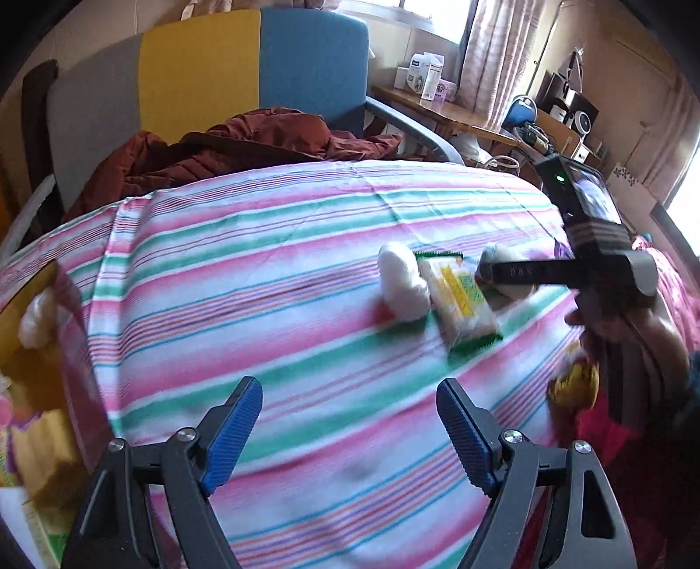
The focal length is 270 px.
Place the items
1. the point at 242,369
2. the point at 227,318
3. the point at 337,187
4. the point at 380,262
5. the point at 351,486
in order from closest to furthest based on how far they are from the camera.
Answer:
the point at 351,486 < the point at 242,369 < the point at 227,318 < the point at 380,262 < the point at 337,187

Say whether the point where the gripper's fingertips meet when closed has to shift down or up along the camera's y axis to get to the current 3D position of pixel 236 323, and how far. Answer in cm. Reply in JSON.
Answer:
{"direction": "up", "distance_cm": 2.1}

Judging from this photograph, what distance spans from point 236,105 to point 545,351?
0.921 metres

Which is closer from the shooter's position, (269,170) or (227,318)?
(227,318)

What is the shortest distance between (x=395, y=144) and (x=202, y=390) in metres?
0.600

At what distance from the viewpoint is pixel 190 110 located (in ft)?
1.731

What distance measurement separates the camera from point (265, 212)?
0.280 meters

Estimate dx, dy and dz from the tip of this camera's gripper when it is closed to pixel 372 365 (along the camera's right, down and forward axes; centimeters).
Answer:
(1.8, 0.9, 6.7)

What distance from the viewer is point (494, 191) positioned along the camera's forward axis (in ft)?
1.449

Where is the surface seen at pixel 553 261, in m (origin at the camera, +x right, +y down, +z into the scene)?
(0.144, -0.032, 0.147)

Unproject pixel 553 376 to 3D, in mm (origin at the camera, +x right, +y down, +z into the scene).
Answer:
(196, 67, 195)

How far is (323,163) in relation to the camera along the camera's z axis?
0.375 m

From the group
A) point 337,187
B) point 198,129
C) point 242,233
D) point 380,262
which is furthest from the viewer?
point 198,129

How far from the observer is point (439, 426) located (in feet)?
0.570

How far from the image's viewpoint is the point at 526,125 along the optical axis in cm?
117.3

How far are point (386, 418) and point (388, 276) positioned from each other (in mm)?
111

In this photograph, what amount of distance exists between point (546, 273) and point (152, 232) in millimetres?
377

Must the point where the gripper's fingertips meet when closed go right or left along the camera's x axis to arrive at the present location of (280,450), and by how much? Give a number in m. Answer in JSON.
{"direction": "left", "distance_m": 0.042}

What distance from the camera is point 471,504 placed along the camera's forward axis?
0.138 metres

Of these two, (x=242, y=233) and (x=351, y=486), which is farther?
(x=242, y=233)

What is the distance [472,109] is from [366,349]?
4.963 feet

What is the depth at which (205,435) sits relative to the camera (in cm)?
7.2

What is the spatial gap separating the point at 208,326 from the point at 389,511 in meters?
0.185

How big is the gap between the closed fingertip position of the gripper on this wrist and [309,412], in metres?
0.057

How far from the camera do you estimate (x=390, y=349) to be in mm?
208

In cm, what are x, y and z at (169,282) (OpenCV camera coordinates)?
(-16.3, -2.1, 20.5)

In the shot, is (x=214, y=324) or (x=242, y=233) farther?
(x=242, y=233)
